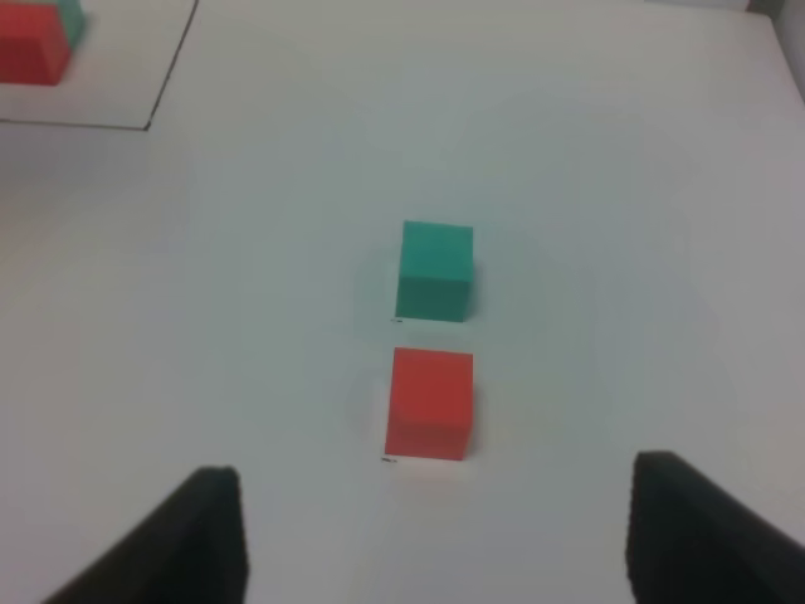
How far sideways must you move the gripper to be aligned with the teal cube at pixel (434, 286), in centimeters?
1.6cm to the right
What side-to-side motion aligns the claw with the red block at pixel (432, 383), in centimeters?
1.2cm to the right
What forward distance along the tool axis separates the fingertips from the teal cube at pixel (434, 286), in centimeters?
29.1cm
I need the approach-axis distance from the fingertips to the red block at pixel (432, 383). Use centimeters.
23.0cm
